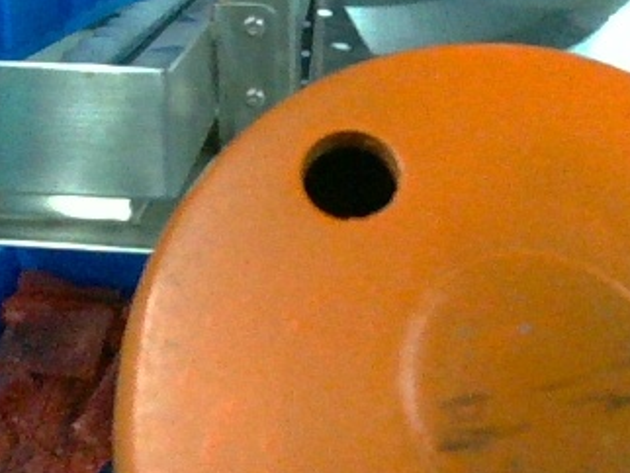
Camera-to-surface at (413, 223) range? (Unit: cm) Roughly is fine. 8
Depth reading at the orange cap @ (529, 368)? (Unit: cm) Roughly is fine. 7
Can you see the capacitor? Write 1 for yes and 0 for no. 0
